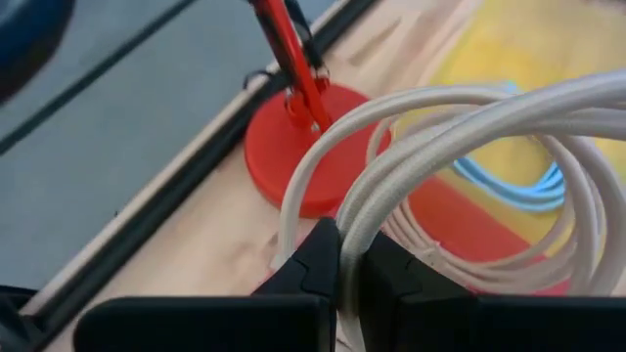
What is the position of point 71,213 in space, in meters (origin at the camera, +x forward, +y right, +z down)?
(1.321, -1.024, 0.145)

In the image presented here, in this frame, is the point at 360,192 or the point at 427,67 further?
the point at 427,67

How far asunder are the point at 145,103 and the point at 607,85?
1.77m

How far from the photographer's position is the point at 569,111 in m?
0.07

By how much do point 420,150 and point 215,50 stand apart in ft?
5.99

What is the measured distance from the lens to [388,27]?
0.41 metres

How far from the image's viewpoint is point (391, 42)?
1.308 ft

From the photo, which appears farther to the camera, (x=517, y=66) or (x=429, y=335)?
(x=517, y=66)

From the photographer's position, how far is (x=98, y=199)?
4.401ft

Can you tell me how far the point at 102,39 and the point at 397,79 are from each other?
6.607ft

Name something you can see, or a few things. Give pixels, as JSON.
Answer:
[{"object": "beige cable coil", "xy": [469, 128]}]

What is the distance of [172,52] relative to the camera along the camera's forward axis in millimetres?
1696

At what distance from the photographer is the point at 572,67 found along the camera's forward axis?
0.36 meters

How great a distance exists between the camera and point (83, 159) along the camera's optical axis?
1435mm

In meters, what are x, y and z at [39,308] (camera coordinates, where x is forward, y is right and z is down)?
(0.268, -0.235, 0.110)

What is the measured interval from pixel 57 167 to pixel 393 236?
1.71 metres

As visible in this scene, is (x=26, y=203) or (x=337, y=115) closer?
(x=337, y=115)

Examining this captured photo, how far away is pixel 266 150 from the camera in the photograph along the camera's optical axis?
1.009 feet
